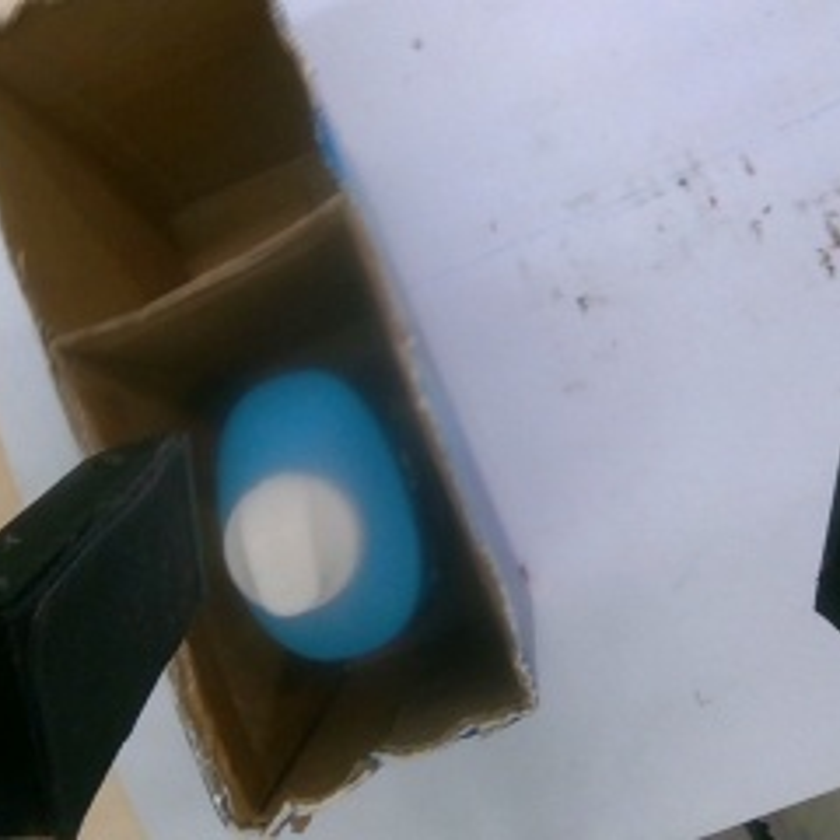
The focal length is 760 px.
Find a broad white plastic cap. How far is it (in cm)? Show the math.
Position in the image: (292, 540)
Edges: (243, 593), (342, 494)
Span in the image = sqrt((342 - 243)^2 + (593 - 494)^2) = 140 px
True span: about 3.2 cm
Distance = focal length * true span / span in the image = 760 * 3.2 / 140 = 17.4 cm
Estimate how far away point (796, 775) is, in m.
0.350
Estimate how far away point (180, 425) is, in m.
0.282
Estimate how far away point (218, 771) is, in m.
0.214
